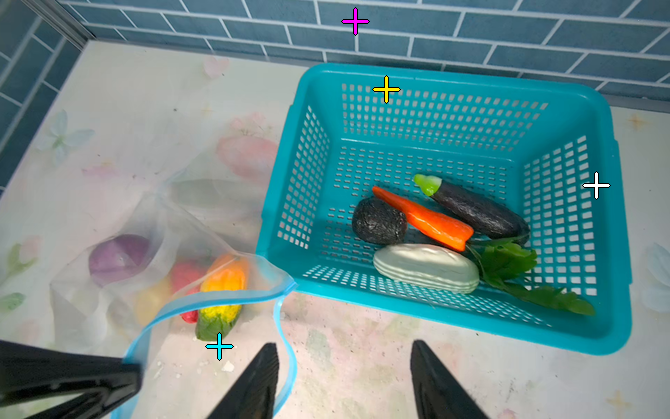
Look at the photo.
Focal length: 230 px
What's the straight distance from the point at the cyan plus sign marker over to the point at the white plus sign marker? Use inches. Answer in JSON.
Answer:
{"result_in": 19}
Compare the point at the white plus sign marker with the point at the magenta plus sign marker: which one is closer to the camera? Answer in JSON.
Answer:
{"result": "point at the white plus sign marker"}
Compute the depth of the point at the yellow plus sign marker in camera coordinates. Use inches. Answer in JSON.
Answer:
{"result_in": 12}
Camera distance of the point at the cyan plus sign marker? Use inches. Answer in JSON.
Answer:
{"result_in": 13}
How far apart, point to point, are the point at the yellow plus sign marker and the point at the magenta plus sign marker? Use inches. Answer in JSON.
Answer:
{"result_in": 6}
